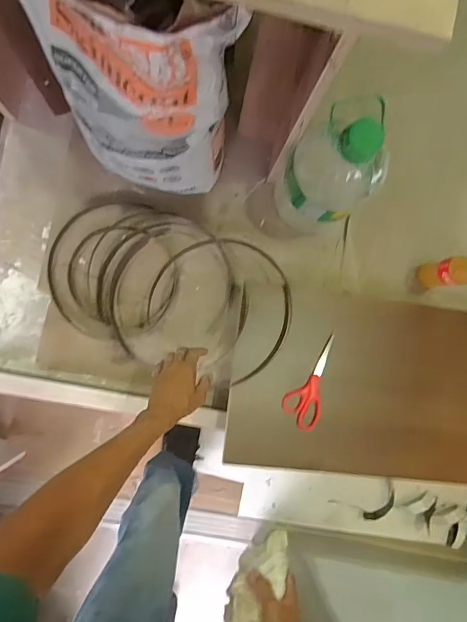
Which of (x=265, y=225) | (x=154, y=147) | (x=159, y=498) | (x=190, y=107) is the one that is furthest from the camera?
(x=265, y=225)

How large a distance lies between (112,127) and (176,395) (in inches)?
14.73

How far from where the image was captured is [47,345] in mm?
787

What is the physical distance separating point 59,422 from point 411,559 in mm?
1104

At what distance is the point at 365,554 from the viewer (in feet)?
3.91

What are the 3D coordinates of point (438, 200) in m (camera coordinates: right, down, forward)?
(0.456, -0.246, 0.916)

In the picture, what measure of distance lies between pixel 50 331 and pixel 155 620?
1.674 feet

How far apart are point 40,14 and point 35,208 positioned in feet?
1.34

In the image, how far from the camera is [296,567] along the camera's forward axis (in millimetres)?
1024

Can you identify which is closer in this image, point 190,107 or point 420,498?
point 190,107

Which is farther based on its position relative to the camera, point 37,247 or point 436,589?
point 436,589

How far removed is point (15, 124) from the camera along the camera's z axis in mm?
788

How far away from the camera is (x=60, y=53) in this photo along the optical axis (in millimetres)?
487

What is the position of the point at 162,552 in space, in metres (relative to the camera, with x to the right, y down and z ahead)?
(-0.113, 0.383, 0.651)

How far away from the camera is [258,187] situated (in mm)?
827

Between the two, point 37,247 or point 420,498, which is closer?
point 37,247

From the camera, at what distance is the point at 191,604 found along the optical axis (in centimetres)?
116.6

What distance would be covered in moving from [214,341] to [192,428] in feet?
1.34

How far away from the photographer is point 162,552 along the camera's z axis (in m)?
0.65

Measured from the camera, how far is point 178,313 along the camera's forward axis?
2.676ft

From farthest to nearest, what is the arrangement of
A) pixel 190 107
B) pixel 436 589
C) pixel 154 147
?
pixel 436 589
pixel 154 147
pixel 190 107

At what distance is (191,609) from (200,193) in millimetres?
1132

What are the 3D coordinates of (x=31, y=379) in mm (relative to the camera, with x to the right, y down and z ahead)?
(-382, 129, 776)
